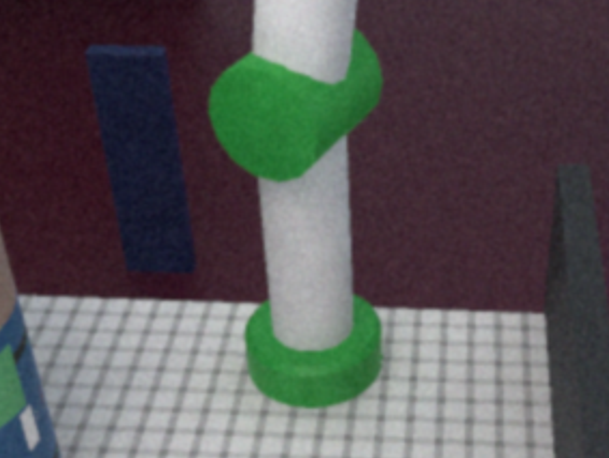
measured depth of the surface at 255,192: 258.6 centimetres
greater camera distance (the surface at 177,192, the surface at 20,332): The surface at 177,192
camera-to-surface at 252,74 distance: 58.5 centimetres
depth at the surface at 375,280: 229.3 centimetres
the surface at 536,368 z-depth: 72.3 centimetres
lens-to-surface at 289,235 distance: 64.9 centimetres
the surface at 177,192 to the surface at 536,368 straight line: 156.7 centimetres
